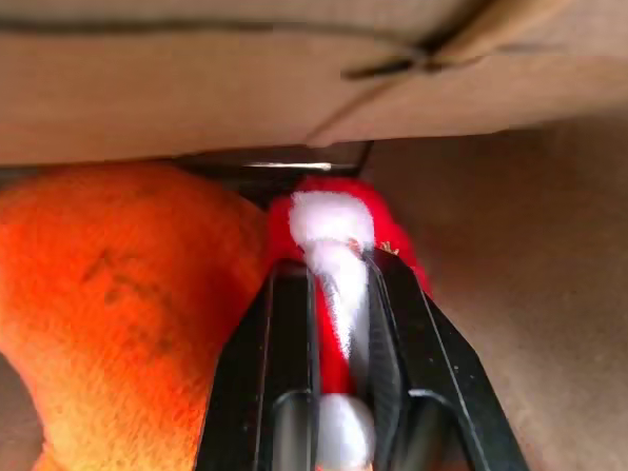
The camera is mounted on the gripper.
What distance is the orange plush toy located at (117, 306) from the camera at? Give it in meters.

0.098

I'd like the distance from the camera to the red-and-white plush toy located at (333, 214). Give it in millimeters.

95

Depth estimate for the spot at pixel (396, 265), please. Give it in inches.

3.4

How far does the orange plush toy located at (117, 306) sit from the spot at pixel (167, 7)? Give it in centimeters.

6.8

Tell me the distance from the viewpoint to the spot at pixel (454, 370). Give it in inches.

2.5

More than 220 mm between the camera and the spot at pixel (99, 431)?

No

